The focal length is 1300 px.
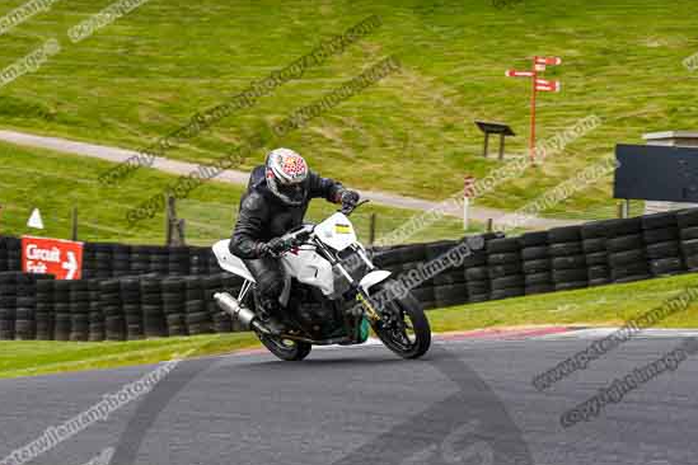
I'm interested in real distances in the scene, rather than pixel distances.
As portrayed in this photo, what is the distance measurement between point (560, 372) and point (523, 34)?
53.6m

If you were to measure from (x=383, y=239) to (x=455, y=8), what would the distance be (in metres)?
37.5

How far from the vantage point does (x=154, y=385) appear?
11421 mm

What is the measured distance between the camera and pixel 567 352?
11779 mm

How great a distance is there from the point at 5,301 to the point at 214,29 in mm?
42526

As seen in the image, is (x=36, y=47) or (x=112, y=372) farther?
(x=36, y=47)

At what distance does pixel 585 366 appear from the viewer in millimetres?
10905

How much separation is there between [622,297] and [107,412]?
8.66m

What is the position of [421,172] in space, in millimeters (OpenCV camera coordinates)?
(2572, -2145, 46176)

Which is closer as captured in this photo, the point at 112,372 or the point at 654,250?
the point at 112,372

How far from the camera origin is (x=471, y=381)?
10.3 metres

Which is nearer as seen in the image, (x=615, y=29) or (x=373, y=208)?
(x=373, y=208)

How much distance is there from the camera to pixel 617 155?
2679 centimetres

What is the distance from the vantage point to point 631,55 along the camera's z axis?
58931 millimetres

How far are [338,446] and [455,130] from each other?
1698 inches

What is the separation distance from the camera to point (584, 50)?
60.0 m

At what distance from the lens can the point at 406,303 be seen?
1155cm

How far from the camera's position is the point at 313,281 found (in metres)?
12.0

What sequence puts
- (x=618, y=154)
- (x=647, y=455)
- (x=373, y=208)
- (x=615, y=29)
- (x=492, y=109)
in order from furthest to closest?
(x=615, y=29)
(x=492, y=109)
(x=373, y=208)
(x=618, y=154)
(x=647, y=455)

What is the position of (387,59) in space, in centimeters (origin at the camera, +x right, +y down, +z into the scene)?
(176, -802, 5995)

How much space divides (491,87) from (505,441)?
158 ft

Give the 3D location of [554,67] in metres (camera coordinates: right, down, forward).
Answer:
(9.16, -7.32, 57.81)

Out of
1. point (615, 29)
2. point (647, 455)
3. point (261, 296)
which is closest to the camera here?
point (647, 455)
